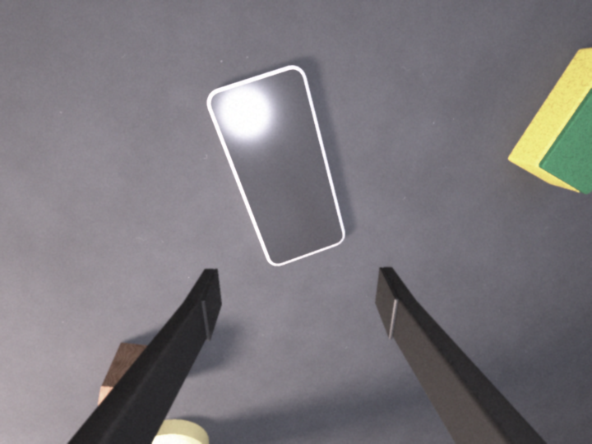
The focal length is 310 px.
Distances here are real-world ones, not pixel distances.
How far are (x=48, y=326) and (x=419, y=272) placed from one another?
1.193ft

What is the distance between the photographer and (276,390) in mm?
363

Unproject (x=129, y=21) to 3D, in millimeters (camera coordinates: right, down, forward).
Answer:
(-111, -133, 205)

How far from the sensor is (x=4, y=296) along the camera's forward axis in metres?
0.260

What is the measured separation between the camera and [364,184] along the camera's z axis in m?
0.283

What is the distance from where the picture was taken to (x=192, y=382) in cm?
33.5

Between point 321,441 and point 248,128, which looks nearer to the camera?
point 248,128

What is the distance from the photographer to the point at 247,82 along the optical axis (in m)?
0.225

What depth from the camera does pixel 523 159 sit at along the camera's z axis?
28.3 cm

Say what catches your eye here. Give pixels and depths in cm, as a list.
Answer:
- sponge [562, 131]: 25.9 cm
- phone [279, 163]: 25.2 cm

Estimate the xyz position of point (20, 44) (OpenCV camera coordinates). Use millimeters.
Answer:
(-178, -114, 199)

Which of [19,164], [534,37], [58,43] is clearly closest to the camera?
[58,43]

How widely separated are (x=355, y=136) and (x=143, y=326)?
0.870ft

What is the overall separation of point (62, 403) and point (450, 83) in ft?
1.570

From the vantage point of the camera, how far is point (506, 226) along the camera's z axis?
333 millimetres

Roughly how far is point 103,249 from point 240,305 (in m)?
0.132

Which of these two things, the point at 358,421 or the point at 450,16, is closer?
the point at 450,16

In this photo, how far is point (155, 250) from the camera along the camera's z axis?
10.61 inches
